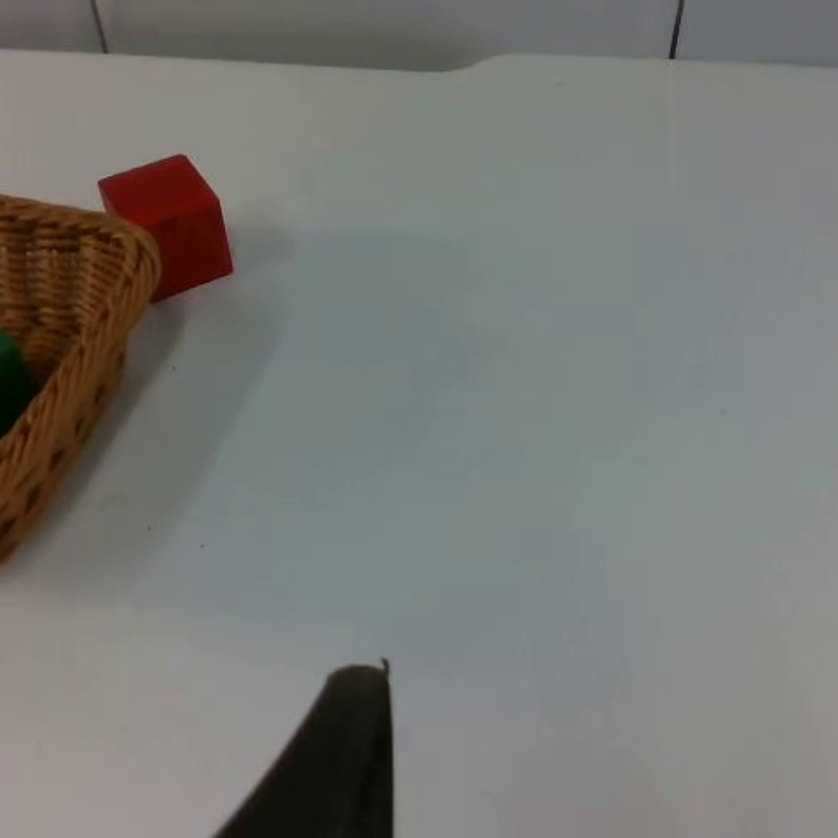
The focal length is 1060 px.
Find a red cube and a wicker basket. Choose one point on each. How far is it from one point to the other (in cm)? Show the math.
Red cube: pixel (161, 196), depth ≈ 54.8 cm
Wicker basket: pixel (63, 278), depth ≈ 52.8 cm
Gap in the image plane ≈ 6.2 cm
Depth gap = 54.8 - 52.8 = 2.0 cm
Straight-line distance = √(gap in the image plane² + depth gap²) = √(6.2² + 2.0²) = 6.5 cm
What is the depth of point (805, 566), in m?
0.459
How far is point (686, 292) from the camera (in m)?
0.573
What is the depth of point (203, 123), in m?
0.679
